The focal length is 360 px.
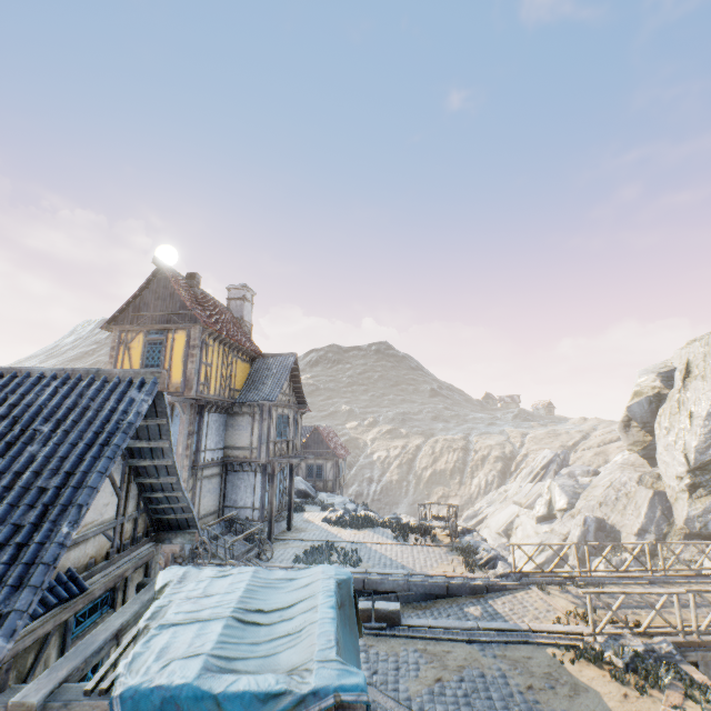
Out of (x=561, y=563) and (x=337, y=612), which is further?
(x=561, y=563)

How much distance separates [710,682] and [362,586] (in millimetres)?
9665

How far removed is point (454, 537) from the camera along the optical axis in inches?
727

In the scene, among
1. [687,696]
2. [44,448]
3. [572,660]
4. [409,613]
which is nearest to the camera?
[44,448]

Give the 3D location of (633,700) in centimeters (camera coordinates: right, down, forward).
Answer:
(596, 739, 761)

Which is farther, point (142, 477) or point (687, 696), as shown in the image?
point (687, 696)

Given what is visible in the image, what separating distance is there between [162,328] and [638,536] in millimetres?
35997

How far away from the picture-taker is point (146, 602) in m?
5.25

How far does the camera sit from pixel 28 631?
388cm

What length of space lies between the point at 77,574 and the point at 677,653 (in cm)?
1338

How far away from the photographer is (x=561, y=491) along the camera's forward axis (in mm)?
37312

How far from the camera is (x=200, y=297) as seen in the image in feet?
59.4

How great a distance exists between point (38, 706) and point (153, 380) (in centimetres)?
357

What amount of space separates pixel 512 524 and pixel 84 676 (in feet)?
147

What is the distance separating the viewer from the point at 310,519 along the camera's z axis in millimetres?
22797

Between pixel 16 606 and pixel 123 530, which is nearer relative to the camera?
pixel 16 606

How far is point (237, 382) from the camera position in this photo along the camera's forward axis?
1891 centimetres

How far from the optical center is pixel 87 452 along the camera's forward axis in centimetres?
442

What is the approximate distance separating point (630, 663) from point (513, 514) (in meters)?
36.8

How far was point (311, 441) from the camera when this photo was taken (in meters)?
33.9

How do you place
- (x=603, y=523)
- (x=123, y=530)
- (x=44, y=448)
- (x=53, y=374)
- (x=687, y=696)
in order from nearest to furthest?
(x=44, y=448), (x=53, y=374), (x=123, y=530), (x=687, y=696), (x=603, y=523)

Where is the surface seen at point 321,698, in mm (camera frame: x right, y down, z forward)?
(-326, 3295, 3418)

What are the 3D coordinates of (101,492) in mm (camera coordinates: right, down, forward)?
(-3913, 2115, 5480)
